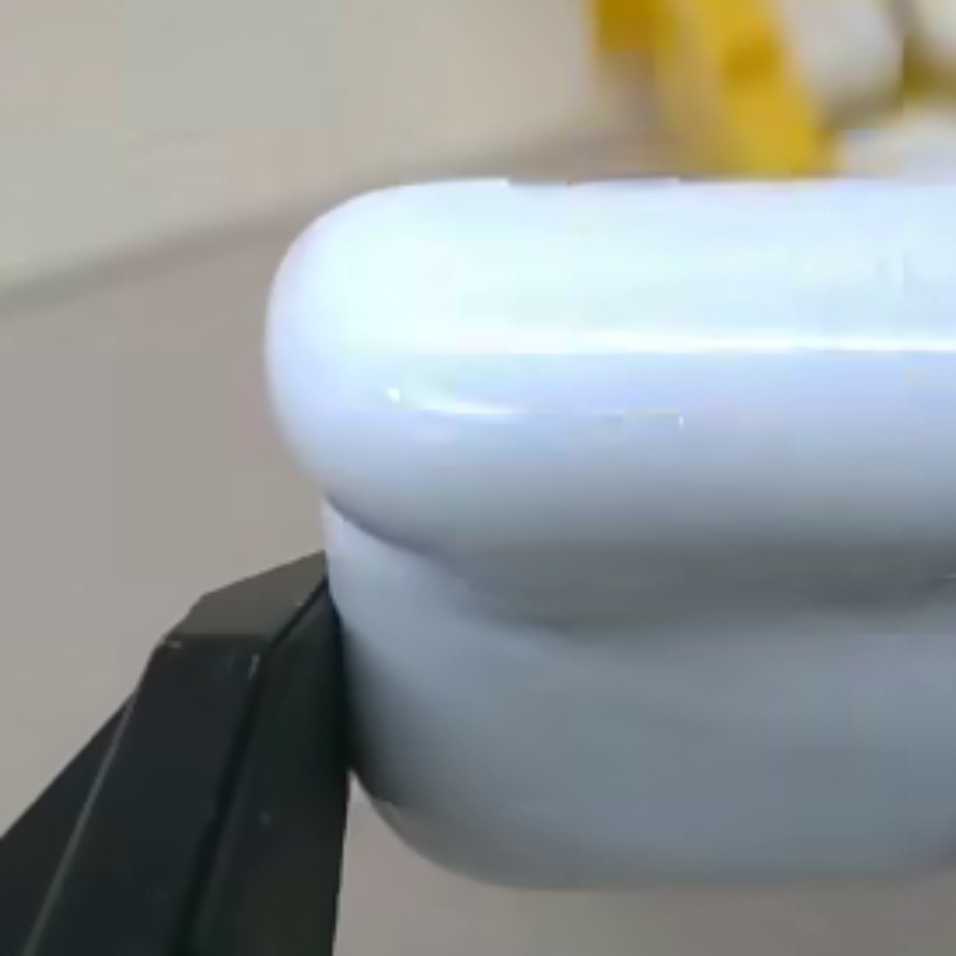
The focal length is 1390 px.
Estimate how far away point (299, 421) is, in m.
0.075
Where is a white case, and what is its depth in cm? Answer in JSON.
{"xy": [737, 523], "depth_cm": 7.2}
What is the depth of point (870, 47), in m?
0.242
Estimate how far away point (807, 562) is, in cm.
7.4
